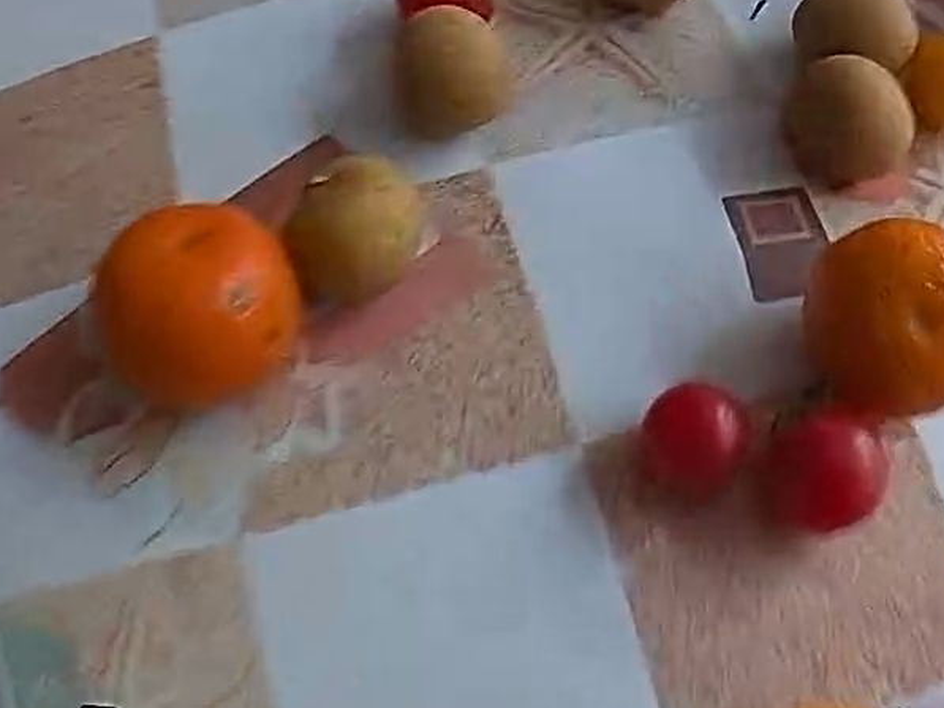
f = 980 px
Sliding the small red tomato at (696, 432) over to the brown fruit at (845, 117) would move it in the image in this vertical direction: up.
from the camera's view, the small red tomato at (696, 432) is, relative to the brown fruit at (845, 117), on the left.
